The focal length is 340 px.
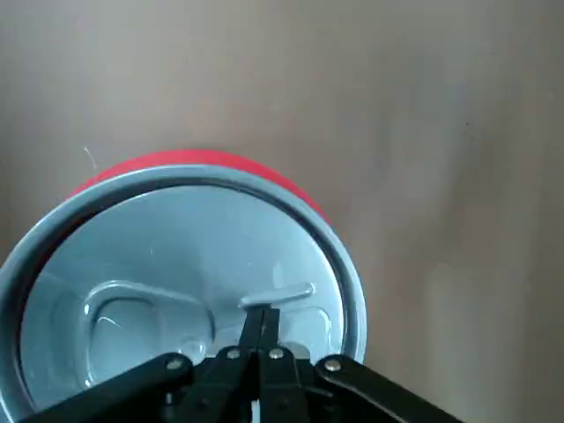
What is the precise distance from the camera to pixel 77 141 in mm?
315

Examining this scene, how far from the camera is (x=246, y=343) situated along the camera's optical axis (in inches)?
4.73

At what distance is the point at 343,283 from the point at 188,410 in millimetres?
107

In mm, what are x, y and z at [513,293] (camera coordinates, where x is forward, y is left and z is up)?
(437, -296, -99)

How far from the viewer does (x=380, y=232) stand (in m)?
0.388

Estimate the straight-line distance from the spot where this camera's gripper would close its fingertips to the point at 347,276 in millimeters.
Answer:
46

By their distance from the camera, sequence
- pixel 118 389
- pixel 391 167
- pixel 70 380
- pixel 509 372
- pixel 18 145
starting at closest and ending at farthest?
pixel 118 389 → pixel 70 380 → pixel 18 145 → pixel 391 167 → pixel 509 372

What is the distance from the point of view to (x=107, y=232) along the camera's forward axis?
0.483 ft

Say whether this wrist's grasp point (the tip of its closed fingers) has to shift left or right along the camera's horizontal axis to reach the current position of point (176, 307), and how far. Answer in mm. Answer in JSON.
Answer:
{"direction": "left", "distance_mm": 44}

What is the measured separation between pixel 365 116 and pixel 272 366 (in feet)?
1.037

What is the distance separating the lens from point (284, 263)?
6.63 inches

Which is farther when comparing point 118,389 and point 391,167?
point 391,167

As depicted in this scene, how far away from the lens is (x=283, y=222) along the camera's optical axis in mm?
163

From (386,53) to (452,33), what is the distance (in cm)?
8.1

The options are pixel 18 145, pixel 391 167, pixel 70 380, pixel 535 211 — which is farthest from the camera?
pixel 535 211

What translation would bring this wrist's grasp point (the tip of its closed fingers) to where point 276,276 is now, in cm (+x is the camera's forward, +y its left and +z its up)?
(1.4, -0.5, 2.1)

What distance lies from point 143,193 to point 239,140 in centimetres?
20.9

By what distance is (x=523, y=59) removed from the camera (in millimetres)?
390

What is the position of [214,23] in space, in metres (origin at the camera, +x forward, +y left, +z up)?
(0.323, 0.065, 0.184)

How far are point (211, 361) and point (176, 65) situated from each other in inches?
11.69

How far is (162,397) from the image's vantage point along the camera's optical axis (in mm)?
97

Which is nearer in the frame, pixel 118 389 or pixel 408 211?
pixel 118 389

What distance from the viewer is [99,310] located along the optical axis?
15.9cm

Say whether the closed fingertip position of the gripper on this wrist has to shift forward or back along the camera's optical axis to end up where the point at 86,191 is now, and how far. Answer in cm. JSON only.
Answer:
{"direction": "back", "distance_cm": 2.2}

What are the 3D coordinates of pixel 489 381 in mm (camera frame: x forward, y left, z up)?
(452, -275, -220)

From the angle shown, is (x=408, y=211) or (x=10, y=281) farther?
(x=408, y=211)

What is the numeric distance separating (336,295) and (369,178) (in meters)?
0.230
